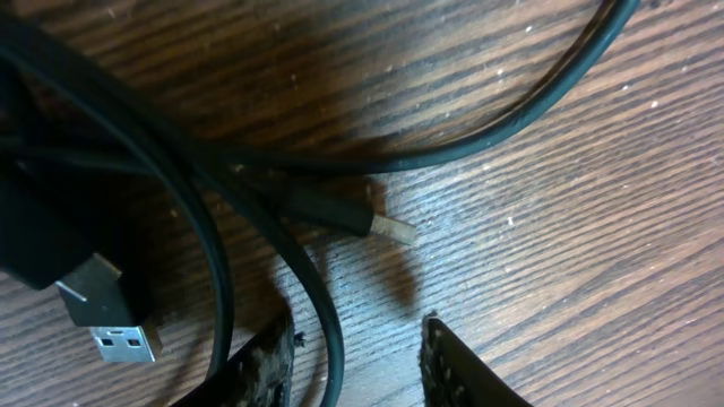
camera depth of the surface at (20, 118) ... 61 mm
nearer to lens (the surface at (680, 249) / the surface at (149, 67)) ... The surface at (149, 67)
the surface at (284, 93) distance from viewpoint ... 69 mm
